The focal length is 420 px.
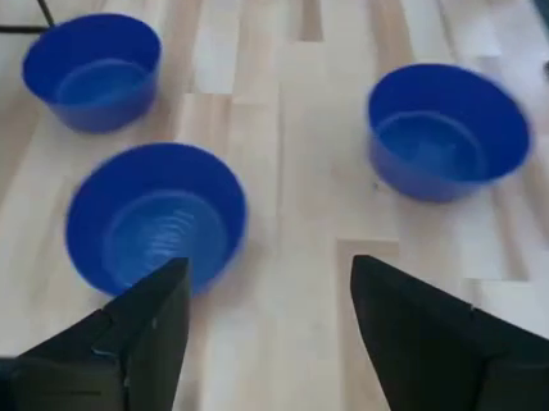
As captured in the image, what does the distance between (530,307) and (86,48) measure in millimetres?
427

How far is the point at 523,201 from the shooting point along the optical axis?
0.345 m

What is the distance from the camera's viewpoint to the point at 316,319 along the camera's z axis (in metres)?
0.284

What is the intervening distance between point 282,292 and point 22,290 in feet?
0.609

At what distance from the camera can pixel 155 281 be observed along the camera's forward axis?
85 millimetres

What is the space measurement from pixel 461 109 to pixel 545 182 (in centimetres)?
8.9

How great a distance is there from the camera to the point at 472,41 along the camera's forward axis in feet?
1.477

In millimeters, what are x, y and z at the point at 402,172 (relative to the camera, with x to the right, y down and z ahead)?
(93, -25, 315)

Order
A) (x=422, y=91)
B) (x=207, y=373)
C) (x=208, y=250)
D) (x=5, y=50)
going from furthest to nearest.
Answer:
(x=5, y=50)
(x=422, y=91)
(x=208, y=250)
(x=207, y=373)

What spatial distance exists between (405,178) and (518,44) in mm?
252

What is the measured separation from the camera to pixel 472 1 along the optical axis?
49.0cm

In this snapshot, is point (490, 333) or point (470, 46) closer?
point (490, 333)

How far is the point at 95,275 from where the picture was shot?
0.265 meters

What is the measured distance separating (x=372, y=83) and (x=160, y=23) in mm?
238

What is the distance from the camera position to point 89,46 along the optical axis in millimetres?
384

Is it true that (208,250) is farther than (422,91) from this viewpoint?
No

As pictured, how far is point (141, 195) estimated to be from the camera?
31.3cm

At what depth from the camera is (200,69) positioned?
41.1 centimetres

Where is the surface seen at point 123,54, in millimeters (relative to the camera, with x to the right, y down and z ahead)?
(-148, -149, 395)

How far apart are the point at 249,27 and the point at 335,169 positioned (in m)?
0.205

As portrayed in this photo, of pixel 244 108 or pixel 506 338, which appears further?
pixel 244 108

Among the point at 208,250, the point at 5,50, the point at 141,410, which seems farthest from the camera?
the point at 5,50

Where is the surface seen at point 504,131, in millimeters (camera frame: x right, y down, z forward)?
(181, -59, 345)
